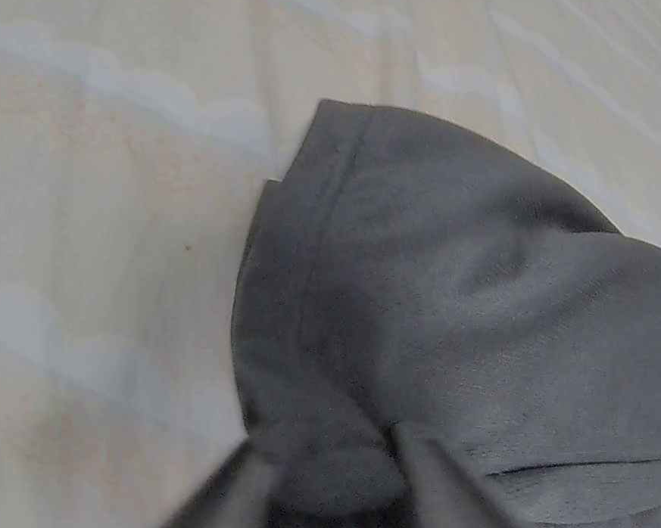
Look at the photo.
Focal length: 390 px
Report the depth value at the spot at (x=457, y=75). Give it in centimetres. The spot at (x=457, y=75) sits about 14.8 centimeters away.
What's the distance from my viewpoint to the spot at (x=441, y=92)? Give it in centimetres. Looks like 14.2 centimeters.
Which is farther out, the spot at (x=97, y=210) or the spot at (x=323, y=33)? The spot at (x=323, y=33) is deeper.
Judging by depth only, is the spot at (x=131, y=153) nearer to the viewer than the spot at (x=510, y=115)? yes
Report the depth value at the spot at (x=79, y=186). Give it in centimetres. Maybe 9.3 centimeters.
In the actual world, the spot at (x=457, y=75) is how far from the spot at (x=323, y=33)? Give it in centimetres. My estimate is 5.8 centimeters.
